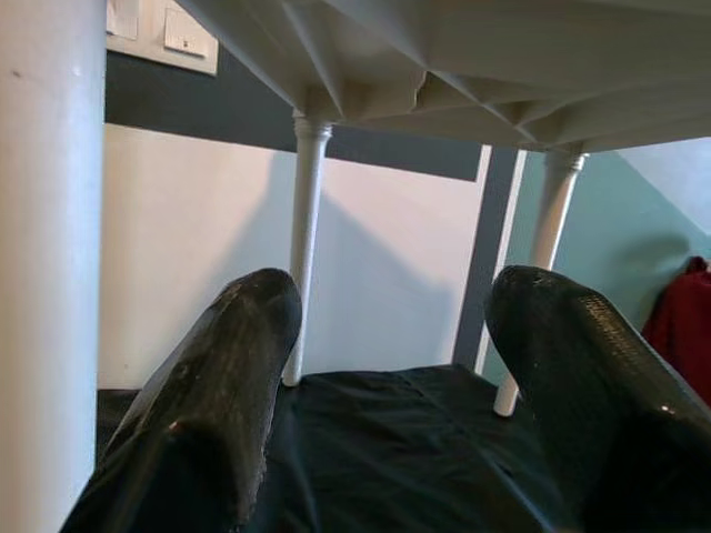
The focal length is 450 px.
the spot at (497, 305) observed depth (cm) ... 9.9
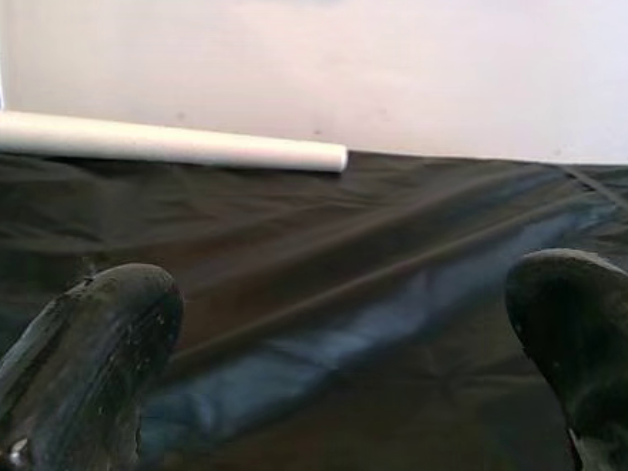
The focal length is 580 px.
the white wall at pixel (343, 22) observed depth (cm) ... 64.4
